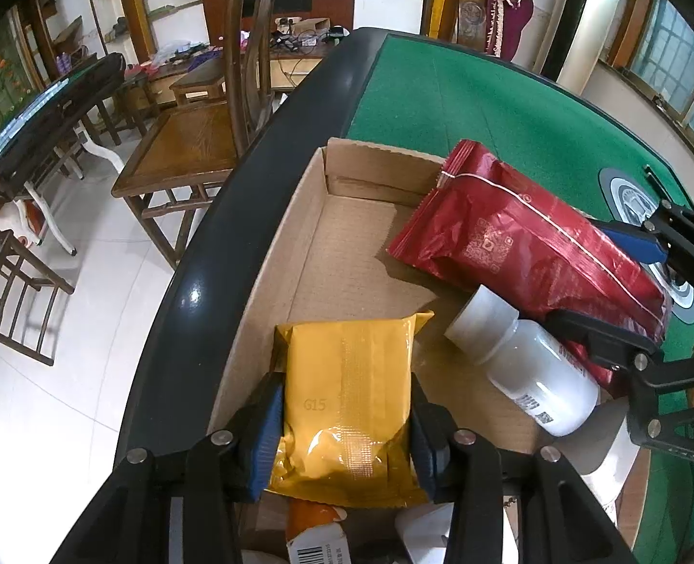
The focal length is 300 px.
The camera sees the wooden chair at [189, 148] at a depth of 64.9 cm.
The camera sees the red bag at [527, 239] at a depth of 11.9 cm.
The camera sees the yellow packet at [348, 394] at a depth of 9.6 cm.
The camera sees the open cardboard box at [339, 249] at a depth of 16.1 cm.
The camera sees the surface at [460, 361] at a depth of 13.3 cm.
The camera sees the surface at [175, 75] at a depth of 139.8 cm.
